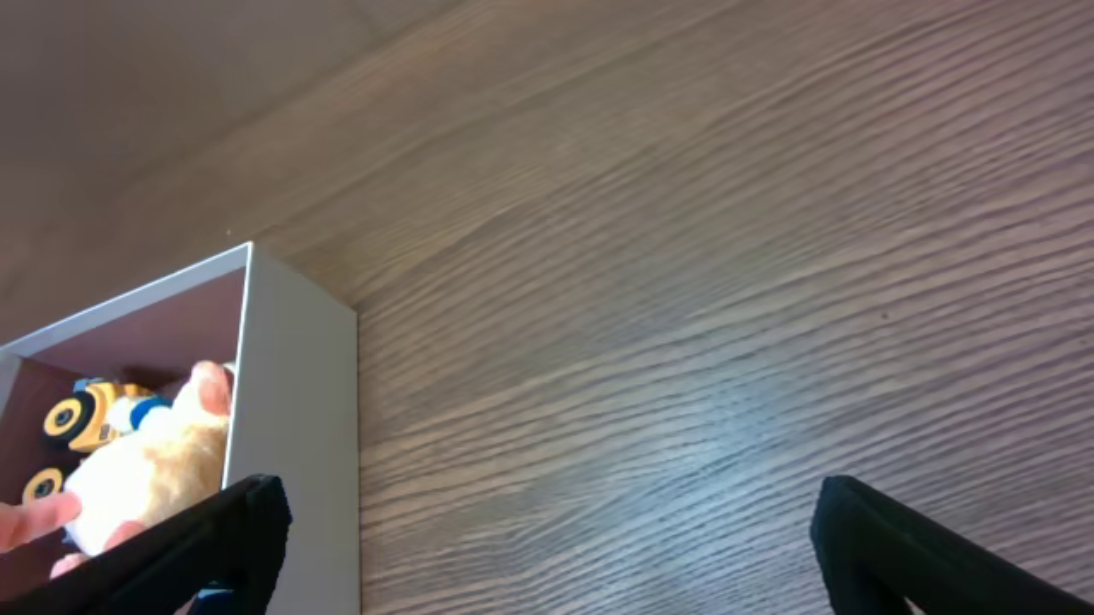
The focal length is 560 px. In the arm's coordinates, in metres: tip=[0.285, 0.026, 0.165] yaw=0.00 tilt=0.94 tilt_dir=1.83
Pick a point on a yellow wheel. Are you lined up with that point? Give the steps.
Yellow wheel: pixel (70, 415)
Where the gripper would land, going straight down: (673, 557)
Error right in the image ≈ -0.342 m
Error up in the image ≈ 0.075 m
Image right, in the arm's axes = (cos(yaw), sin(yaw)) = (cos(0.00), sin(0.00)) = (1.000, 0.000)
Image up, in the arm's axes = (-sin(yaw), cos(yaw)) = (0.000, 1.000)
Move = error right × image right + error up × image up = -0.342 × (1.000, 0.000) + 0.075 × (0.000, 1.000) = (-0.342, 0.075) m
Target = tip + move = (0.285, 0.026) + (-0.342, 0.075) = (-0.057, 0.101) m
Length of the move = √((-0.342)² + 0.075²) = 0.350 m
Lined up (within 0.02 m)? 0.350 ≥ 0.02, so no
